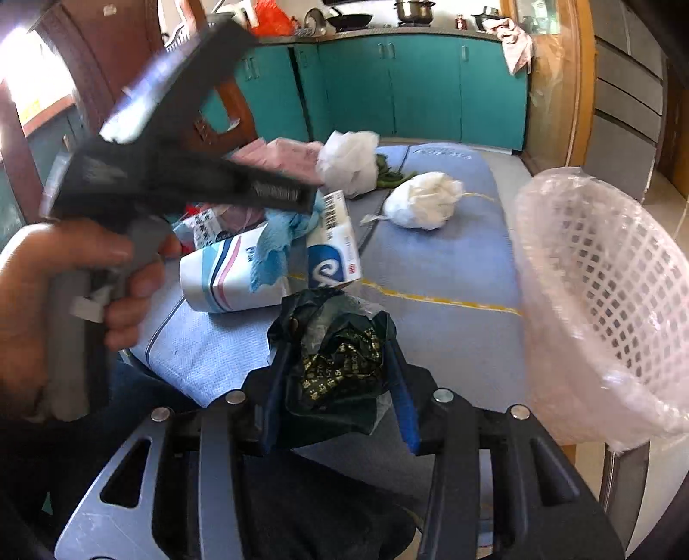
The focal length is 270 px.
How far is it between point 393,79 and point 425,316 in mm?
1578

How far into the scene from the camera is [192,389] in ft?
0.56

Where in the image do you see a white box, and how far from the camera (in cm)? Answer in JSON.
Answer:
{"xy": [334, 241], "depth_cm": 19.9}

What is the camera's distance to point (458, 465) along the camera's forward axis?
4.8 cm

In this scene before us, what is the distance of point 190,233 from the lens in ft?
0.79

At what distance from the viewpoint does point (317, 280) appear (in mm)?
187

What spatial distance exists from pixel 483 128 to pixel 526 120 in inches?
11.94

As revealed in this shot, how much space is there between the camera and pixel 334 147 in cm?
26.8

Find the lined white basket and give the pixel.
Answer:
(603,293)

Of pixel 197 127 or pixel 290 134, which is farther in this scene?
pixel 290 134

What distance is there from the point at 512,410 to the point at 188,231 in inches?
11.40

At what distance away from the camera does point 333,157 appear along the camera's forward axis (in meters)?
0.27

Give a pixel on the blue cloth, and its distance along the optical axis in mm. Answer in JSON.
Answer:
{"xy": [452, 259], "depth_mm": 211}

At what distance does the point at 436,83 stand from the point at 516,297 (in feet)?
5.04

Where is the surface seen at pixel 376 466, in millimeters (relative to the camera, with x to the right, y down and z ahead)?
(20, 103, 120)

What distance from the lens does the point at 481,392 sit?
0.439ft

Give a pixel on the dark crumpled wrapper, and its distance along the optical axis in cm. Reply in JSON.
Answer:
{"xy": [336, 358], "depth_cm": 10.8}

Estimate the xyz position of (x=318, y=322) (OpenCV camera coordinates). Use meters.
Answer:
(-0.010, 0.019, 0.118)

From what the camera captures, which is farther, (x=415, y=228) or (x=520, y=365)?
(x=415, y=228)

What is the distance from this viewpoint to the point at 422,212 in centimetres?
21.9

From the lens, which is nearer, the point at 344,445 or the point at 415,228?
the point at 344,445
